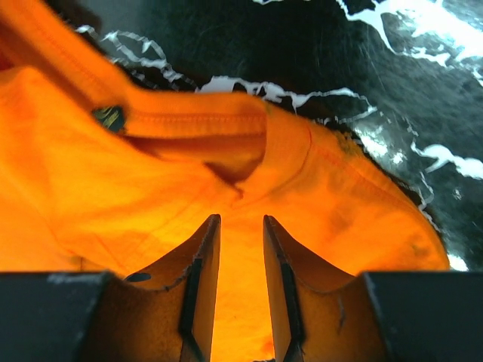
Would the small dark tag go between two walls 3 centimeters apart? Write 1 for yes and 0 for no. 1
